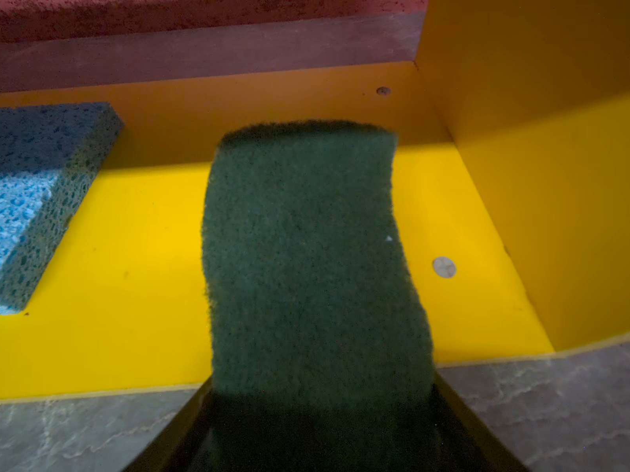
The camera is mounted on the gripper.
Of point (79, 196) and point (354, 84), the one with the larger depth is point (354, 84).
The range offset of point (49, 23) beyond point (202, 327) is 0.18 m.
For point (316, 186) versus point (152, 191), closer to the camera is point (316, 186).
The camera is separated from point (480, 57) by 0.13 m.
Between point (354, 84) and point (202, 327), the distance is 0.17 m.
